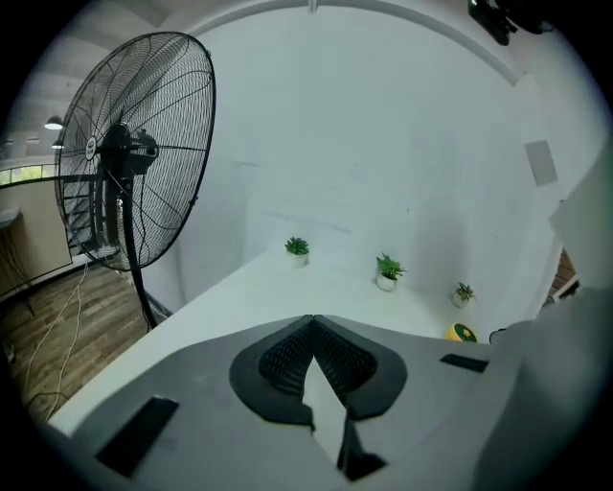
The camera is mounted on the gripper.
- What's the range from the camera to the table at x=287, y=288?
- Looks like 12.6 inches.
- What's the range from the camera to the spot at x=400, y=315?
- Looks like 11.6 inches.
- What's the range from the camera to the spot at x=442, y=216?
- Looks like 14.3 inches.
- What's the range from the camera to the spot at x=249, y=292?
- Looks like 10.7 inches.
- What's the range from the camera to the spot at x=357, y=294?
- Looks like 13.9 inches.
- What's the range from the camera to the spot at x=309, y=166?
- Looks like 15.7 inches.
